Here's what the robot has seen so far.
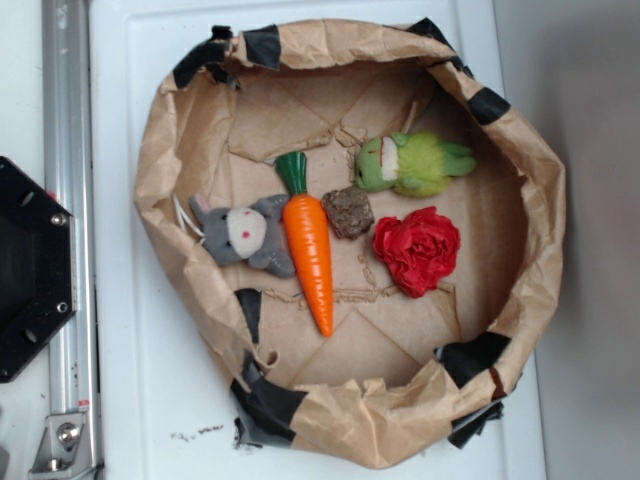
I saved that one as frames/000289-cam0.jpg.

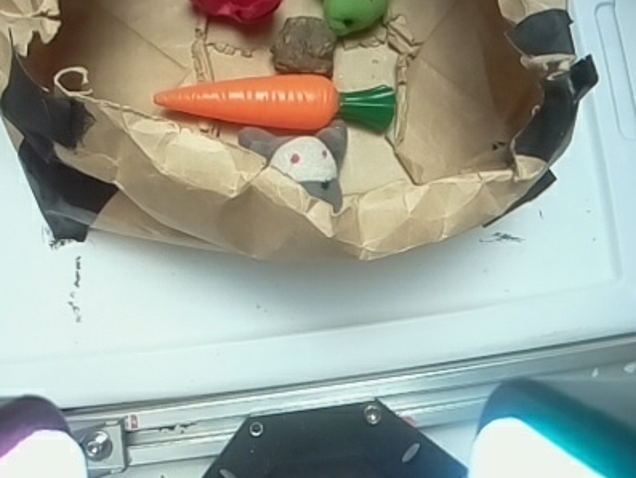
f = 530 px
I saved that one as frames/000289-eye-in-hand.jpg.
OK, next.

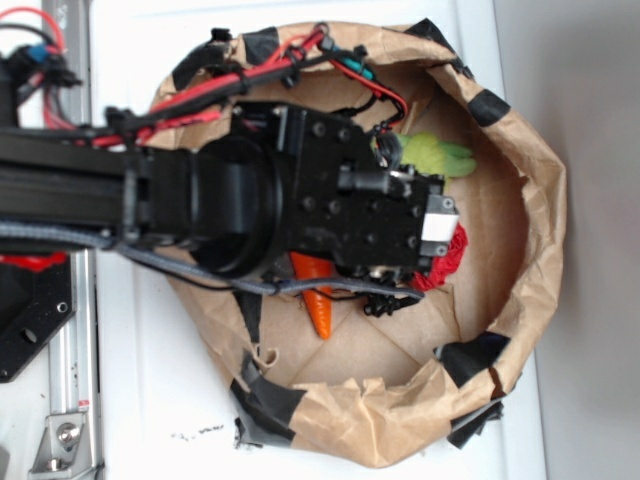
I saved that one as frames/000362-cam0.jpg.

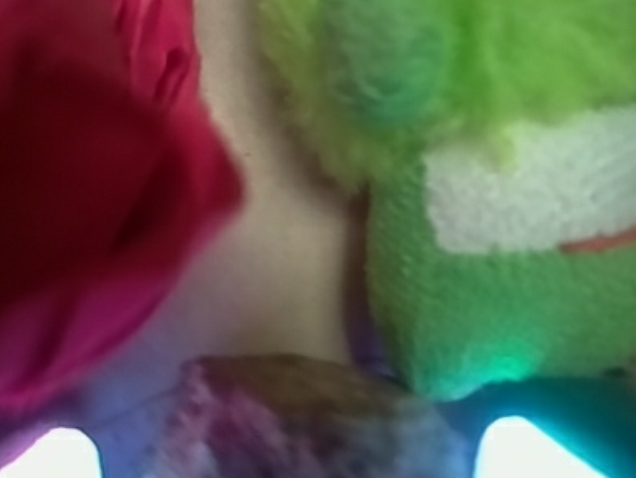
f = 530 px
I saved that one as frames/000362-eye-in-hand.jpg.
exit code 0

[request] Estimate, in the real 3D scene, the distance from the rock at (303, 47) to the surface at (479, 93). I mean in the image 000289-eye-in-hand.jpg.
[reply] About 103 mm.
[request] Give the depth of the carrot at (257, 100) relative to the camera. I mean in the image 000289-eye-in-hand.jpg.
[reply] 275 mm or so.
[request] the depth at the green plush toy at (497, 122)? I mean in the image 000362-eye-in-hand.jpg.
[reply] It's roughly 56 mm from the lens.
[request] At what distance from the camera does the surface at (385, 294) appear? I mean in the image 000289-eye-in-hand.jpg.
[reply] Around 294 mm.
